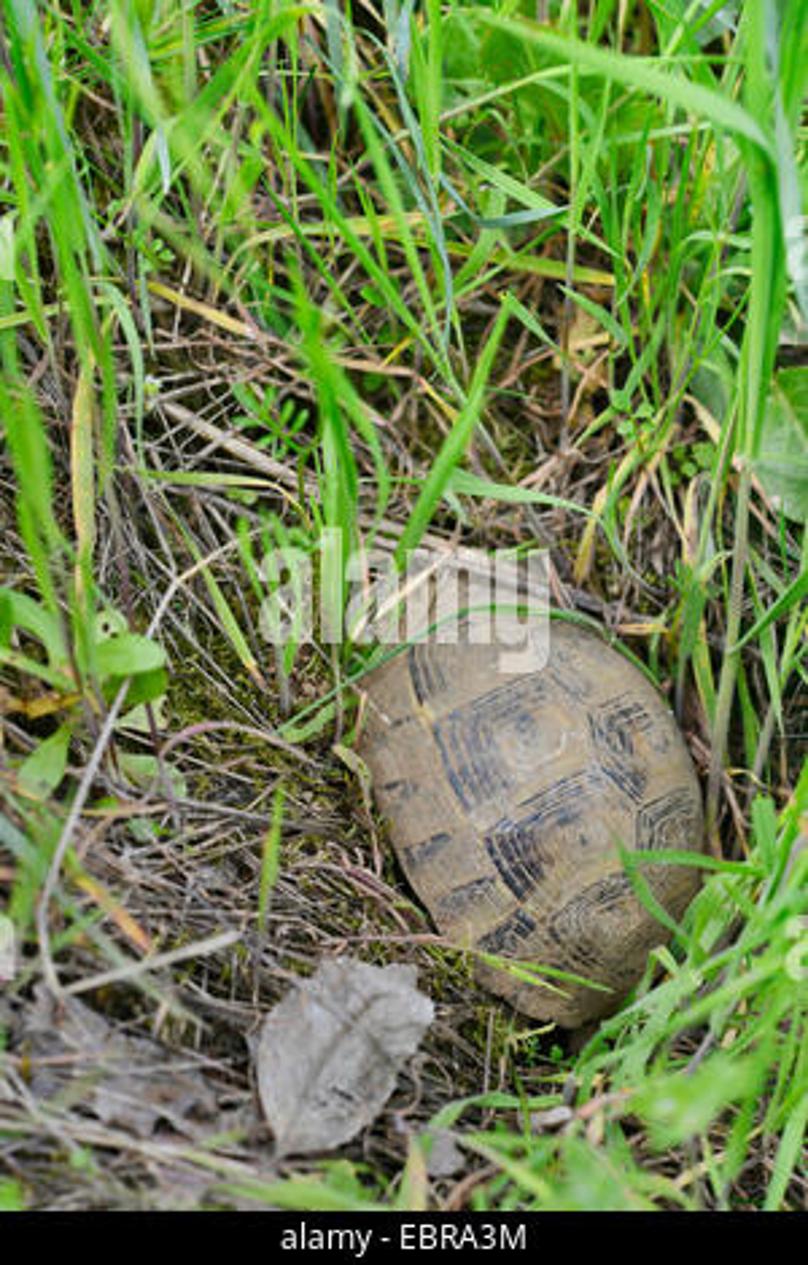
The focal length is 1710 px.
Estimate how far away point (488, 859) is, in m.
0.730
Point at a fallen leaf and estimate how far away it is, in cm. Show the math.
Location: (338, 1051)
Endpoints: (278, 1150), (394, 967)
Apparent size = sqrt((394 - 278)**2 + (1150 - 967)**2) = 217 px
Physical size ~ 7.9 cm
Distance = focal length * physical size / apparent size = 1710 * 7.9 / 217 = 62.3 cm
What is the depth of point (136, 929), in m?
0.605
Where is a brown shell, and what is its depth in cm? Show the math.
Location: (534, 811)
Endpoints: (443, 644), (626, 989)
Apparent size = sqrt((626 - 443)**2 + (989 - 644)**2) = 391 px
Physical size ~ 16.9 cm
Distance = focal length * physical size / apparent size = 1710 * 16.9 / 391 = 73.9 cm
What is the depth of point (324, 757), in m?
0.743
